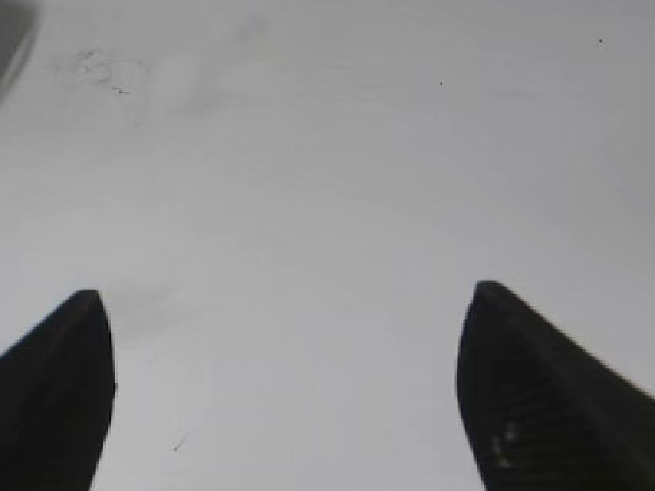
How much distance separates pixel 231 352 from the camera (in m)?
0.34

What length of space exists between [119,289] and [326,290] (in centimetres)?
10.4

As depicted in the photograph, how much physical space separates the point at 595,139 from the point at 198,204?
9.42 inches

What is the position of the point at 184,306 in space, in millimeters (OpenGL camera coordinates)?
(-71, -30, -349)

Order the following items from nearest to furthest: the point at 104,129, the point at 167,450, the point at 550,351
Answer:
the point at 550,351 → the point at 167,450 → the point at 104,129

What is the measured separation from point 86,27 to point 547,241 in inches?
13.51

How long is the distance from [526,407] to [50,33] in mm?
476

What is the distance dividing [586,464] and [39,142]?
1.312ft

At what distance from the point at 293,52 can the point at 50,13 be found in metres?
0.18

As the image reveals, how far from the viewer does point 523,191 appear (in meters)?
0.40

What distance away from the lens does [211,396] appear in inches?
12.65

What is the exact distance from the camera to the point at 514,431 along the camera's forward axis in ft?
0.34

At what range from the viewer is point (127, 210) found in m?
0.39

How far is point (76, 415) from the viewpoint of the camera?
0.10m

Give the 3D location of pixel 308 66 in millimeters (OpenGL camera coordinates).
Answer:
(-13, 120, -465)

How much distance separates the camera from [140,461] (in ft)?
0.99

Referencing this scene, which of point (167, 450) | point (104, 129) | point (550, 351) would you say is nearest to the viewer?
point (550, 351)

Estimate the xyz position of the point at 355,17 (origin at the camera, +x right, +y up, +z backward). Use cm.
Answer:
(2.0, 16.5, -50.1)

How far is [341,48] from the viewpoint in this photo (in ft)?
1.57

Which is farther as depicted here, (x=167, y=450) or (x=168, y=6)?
(x=168, y=6)

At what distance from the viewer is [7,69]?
45.8cm

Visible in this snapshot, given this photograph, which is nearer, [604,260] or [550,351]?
[550,351]

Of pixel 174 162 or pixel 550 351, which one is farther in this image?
pixel 174 162
